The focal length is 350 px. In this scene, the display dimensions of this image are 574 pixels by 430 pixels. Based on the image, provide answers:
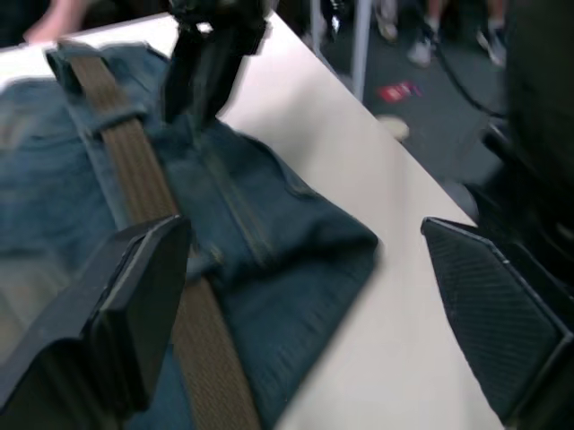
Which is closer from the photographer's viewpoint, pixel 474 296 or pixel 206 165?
pixel 474 296

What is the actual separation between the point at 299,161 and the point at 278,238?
10.4 cm

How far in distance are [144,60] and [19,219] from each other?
200 mm

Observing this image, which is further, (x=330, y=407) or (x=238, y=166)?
(x=238, y=166)

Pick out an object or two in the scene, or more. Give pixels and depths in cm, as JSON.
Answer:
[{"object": "belt", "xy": [135, 171], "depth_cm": 24.6}]

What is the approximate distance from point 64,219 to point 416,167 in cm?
25.8

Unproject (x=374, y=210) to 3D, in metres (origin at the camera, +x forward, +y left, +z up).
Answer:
(0.246, -0.061, 0.002)

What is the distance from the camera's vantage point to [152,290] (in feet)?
0.23

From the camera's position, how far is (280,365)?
0.578 feet

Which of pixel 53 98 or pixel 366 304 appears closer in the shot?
pixel 366 304

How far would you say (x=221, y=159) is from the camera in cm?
26.5

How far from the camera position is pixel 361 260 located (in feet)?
0.71

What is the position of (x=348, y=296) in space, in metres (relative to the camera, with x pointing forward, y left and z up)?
(0.200, -0.035, -0.047)

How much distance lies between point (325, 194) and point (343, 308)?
9.5 cm

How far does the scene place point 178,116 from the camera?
10.38 inches

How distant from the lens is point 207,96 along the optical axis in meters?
0.23

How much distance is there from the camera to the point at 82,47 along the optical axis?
33.7cm

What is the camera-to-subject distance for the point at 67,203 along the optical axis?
9.62 inches
